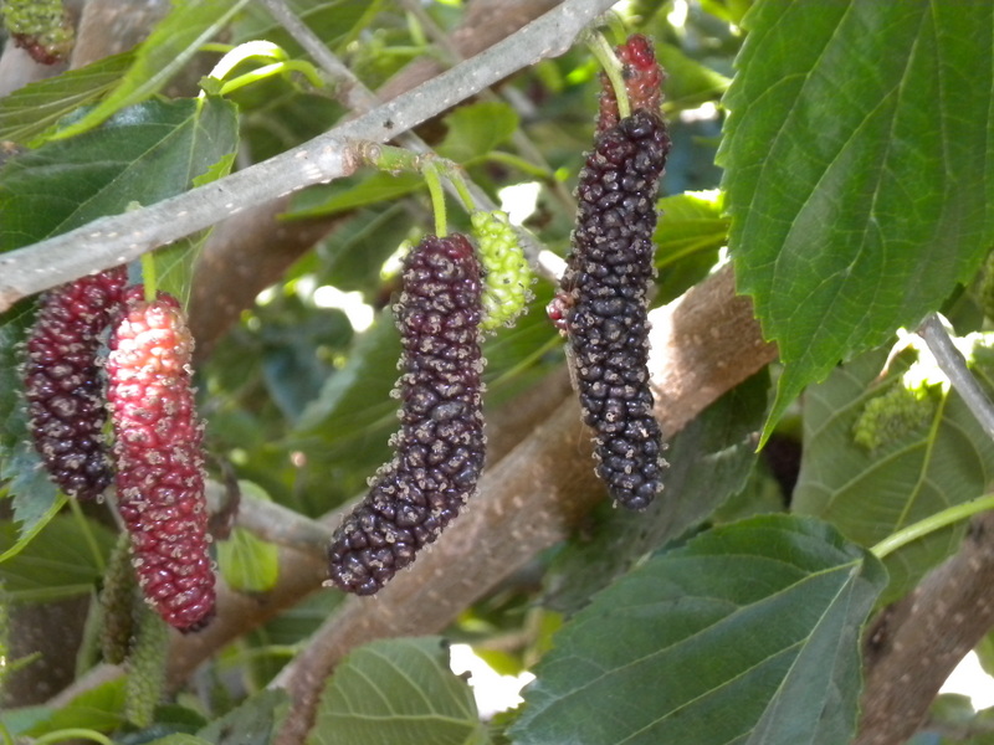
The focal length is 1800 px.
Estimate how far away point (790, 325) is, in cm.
36.9
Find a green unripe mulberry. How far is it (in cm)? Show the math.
Location: (501, 270)
Edge pixels: (495, 211), (508, 324)
Size in the image = √((508 - 495)² + (324 - 211)²) = 114 px
Physical size ≈ 2.4 cm
Distance from the camera = focal length · physical size / size in the image = 1800 · 2.4 / 114 = 37.9 cm
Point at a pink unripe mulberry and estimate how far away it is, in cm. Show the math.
Location: (159, 458)
Edge pixels: (139, 287), (182, 630)
Size in the image = √((182 - 139)² + (630 - 287)²) = 346 px
Physical size ≈ 6.9 cm
Distance from the camera = focal length · physical size / size in the image = 1800 · 6.9 / 346 = 35.9 cm
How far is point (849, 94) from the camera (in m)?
0.357
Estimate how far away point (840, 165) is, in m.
0.360
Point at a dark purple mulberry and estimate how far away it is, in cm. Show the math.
Location: (616, 303)
Edge pixels: (616, 501), (620, 124)
Size in the image = √((620 - 616)² + (501 - 124)²) = 377 px
Physical size ≈ 7.8 cm
Distance from the camera = focal length · physical size / size in the image = 1800 · 7.8 / 377 = 37.2 cm
